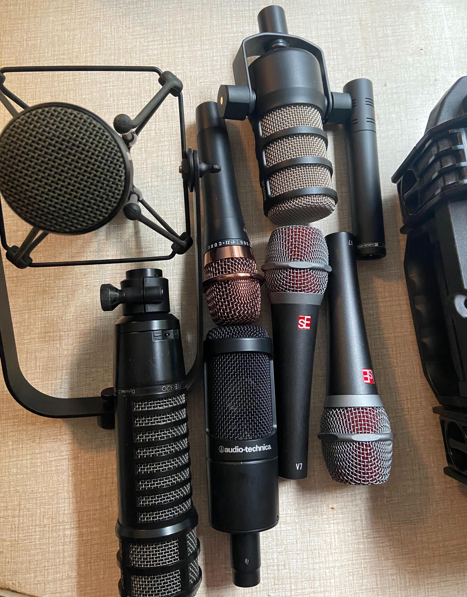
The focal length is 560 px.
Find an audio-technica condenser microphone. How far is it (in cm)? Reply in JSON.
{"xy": [240, 442], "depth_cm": 36.6}
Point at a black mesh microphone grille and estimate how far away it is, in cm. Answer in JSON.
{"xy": [239, 388], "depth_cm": 36.9}
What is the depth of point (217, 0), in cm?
47.1
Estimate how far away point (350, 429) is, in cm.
38.4
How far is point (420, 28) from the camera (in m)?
0.475
